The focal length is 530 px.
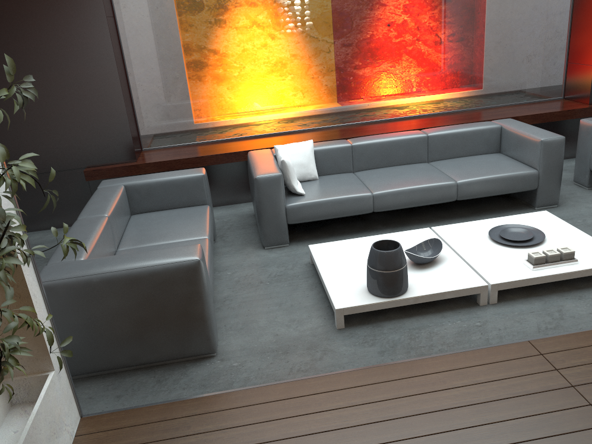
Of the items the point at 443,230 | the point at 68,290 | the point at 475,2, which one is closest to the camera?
the point at 68,290

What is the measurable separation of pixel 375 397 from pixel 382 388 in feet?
0.27

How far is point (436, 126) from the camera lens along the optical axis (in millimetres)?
5617

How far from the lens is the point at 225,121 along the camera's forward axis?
19.2 ft

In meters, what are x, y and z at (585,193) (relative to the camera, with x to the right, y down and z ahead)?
(2.79, -0.28, 5.07)

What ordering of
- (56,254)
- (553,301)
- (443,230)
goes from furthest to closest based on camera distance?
(443,230) → (553,301) → (56,254)

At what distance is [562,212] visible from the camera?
15.4ft

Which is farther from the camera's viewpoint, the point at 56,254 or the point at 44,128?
the point at 44,128

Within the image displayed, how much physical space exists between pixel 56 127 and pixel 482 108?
4.68 meters

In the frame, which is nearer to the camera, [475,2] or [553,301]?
[553,301]

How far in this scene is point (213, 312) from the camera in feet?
10.2

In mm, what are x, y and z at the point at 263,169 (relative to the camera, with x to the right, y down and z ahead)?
(-270, -443, 4443)

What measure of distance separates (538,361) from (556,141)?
96.3 inches

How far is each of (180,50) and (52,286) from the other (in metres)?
3.43

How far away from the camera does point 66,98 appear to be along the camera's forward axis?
5064 mm

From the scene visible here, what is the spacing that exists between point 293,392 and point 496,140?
3.57m

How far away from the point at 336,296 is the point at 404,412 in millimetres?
976

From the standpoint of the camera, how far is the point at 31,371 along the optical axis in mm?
2491

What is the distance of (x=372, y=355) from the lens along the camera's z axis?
120 inches

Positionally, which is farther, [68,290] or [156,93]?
[156,93]

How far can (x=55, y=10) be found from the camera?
479cm

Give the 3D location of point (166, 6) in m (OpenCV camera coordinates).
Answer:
(-1.31, -2.19, 5.34)

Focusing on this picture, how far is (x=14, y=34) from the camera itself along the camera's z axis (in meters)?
4.81
